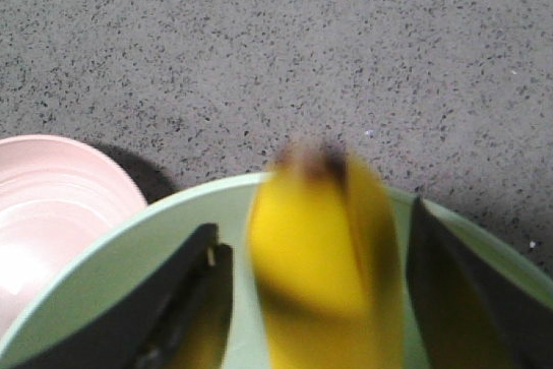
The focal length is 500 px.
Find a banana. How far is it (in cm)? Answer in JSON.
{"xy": [322, 245], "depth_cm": 11.6}
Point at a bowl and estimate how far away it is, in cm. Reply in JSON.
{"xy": [123, 257], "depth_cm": 16.8}
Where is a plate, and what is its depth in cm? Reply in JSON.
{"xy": [56, 192], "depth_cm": 28.1}
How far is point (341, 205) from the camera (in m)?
0.118
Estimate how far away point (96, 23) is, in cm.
34.0
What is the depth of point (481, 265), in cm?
8.9
